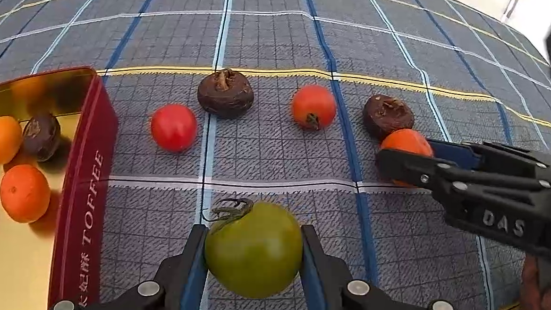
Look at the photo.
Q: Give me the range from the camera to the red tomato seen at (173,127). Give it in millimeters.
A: I'd estimate 179 mm.
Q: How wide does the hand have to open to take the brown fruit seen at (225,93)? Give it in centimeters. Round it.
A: I'd estimate 4 cm.
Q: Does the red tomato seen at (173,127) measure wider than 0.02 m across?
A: yes
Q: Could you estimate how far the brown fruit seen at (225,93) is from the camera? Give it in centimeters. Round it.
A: It's about 20 cm away.
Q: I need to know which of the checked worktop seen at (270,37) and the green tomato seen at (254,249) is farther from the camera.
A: The checked worktop is the farther one.
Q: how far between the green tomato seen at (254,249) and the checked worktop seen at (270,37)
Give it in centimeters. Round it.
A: Around 24 cm, point to point.
